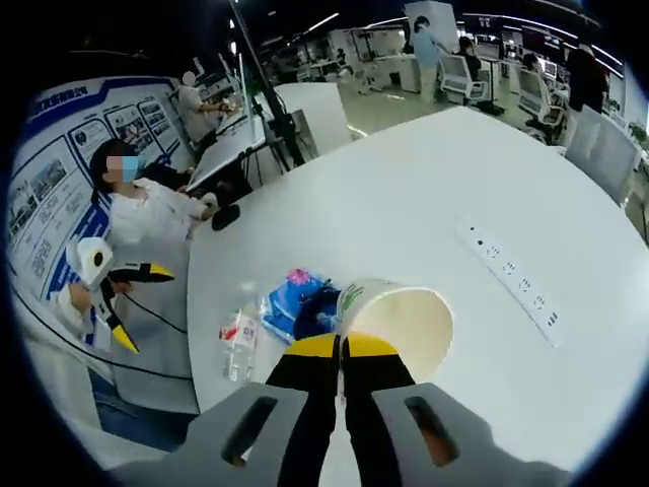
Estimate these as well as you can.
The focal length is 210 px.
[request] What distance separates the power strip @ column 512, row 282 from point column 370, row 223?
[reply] roughly 11.3 inches
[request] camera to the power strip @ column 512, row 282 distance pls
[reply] roughly 9.9 inches
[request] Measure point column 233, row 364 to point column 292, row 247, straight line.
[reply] roughly 10.0 inches
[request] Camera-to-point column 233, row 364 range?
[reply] roughly 9.7 inches
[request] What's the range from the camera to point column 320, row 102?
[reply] roughly 67.1 inches
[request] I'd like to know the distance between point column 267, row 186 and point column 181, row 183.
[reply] roughly 61.2 inches
